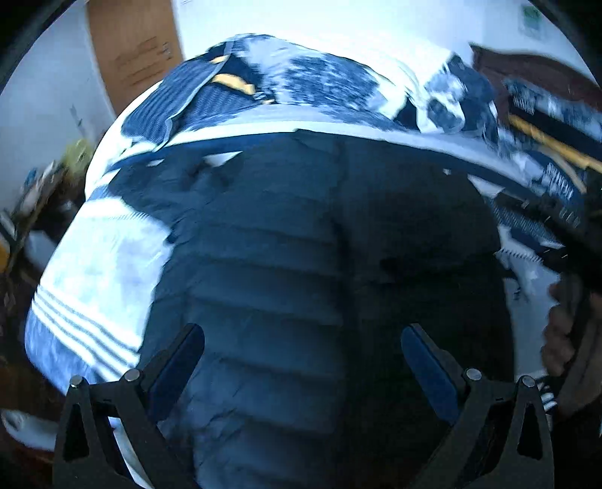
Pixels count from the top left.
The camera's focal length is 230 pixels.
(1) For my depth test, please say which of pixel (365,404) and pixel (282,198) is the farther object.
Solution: Pixel (282,198)
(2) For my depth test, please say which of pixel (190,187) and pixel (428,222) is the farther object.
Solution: Pixel (190,187)
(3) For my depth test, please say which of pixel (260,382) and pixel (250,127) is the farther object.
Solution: Pixel (250,127)
